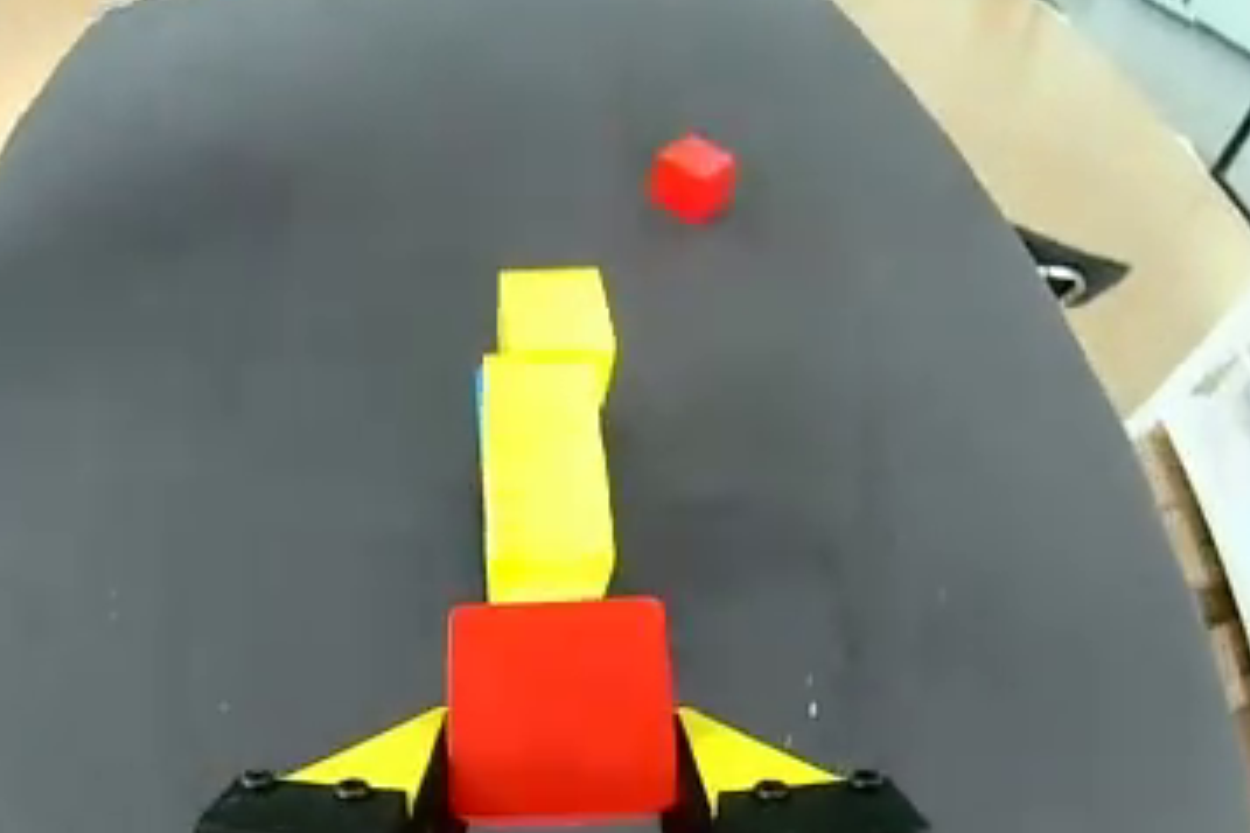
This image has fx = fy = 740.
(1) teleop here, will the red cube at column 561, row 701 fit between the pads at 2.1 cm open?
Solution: No
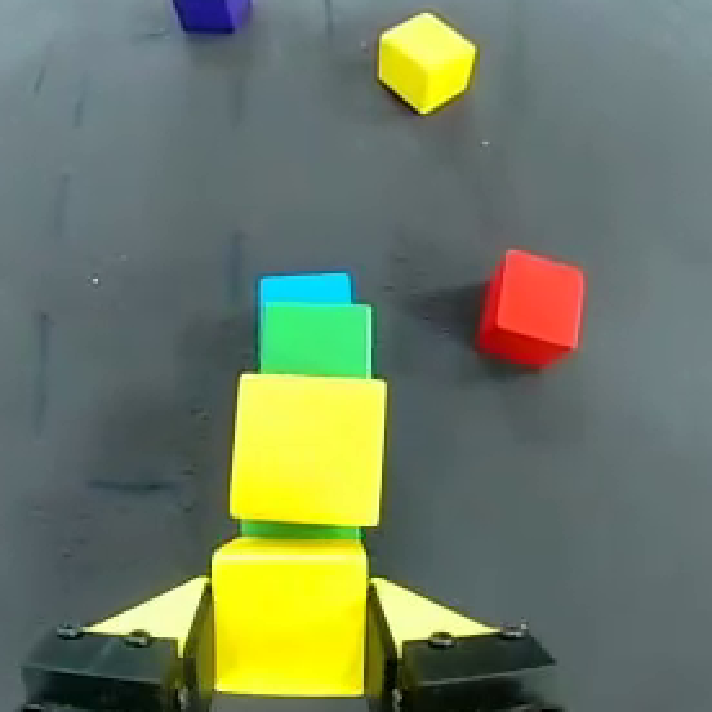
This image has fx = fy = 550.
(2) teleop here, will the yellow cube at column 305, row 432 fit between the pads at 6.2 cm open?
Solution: Yes
